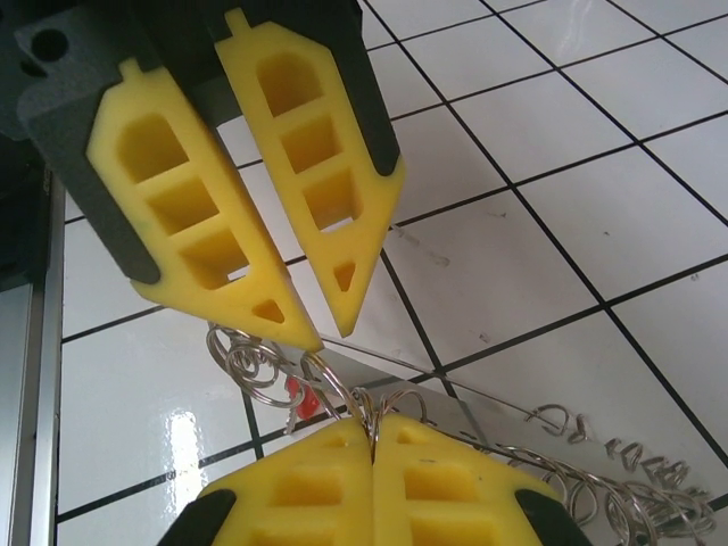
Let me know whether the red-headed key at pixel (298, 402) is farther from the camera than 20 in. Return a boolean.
false
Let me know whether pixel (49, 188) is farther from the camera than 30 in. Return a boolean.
false
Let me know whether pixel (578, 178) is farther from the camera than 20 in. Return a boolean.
false
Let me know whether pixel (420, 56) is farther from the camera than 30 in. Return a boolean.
false
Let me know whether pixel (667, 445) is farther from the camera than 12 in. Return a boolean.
false
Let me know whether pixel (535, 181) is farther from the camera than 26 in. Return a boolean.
false
